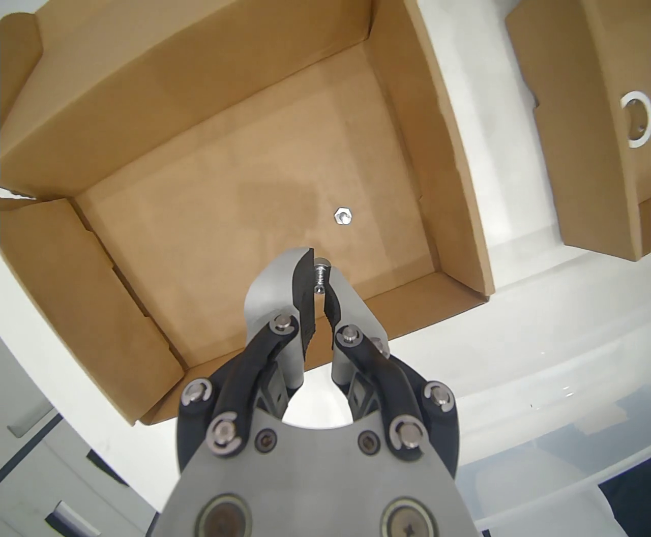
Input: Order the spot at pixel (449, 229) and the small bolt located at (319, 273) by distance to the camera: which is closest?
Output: small bolt located at (319, 273)
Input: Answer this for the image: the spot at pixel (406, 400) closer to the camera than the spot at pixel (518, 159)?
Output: Yes.
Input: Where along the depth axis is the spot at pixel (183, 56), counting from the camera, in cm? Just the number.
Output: 14.1
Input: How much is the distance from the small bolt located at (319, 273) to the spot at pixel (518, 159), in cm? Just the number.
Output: 21.7
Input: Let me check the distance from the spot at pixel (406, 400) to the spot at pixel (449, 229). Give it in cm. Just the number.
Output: 15.4
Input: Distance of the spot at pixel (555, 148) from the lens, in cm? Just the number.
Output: 18.9
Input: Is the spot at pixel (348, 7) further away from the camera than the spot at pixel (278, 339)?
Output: Yes.
